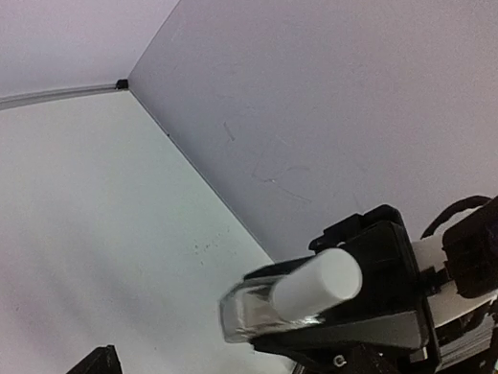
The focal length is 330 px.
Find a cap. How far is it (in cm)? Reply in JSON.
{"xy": [317, 282], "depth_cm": 8.4}
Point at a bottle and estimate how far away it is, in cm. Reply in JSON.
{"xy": [255, 311], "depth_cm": 11.0}
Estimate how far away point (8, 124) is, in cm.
45.8
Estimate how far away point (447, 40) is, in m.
0.448
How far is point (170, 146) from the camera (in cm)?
71.9
